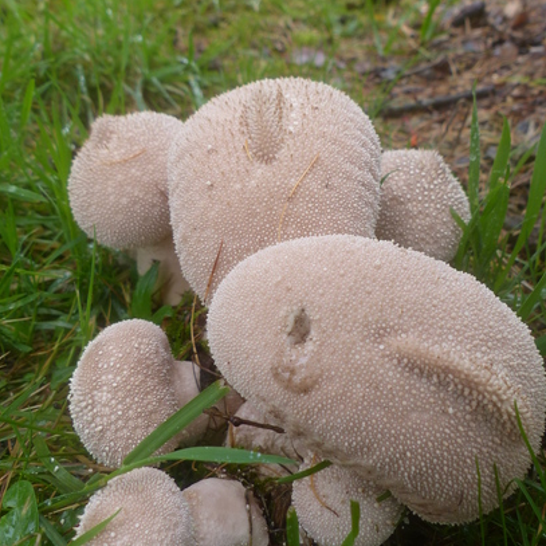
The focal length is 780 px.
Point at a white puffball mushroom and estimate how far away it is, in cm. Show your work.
Position in the image: (385, 369)
Edges: (227, 278), (535, 450)
Span in pixels = √((535 - 227)² + (450 - 278)²) = 353 px
Physical span ≈ 6.5 cm
Depth = focal length × physical span / span in pixels = 780 × 6.5 / 353 = 14.4 cm
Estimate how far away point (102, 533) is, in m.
0.148
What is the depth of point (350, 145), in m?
0.176
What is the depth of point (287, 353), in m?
0.143
